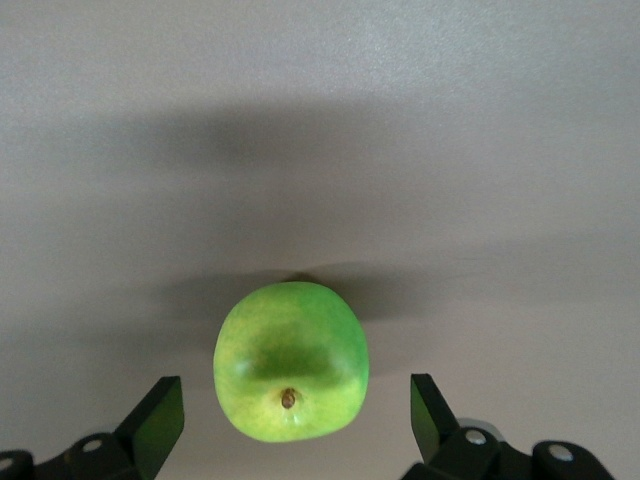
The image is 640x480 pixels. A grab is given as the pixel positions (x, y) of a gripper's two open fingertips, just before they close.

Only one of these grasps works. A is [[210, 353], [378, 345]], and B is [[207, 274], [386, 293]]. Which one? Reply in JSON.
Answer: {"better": "A", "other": "slips"}

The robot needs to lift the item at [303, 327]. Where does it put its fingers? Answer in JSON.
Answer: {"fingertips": [[209, 338], [376, 364]]}

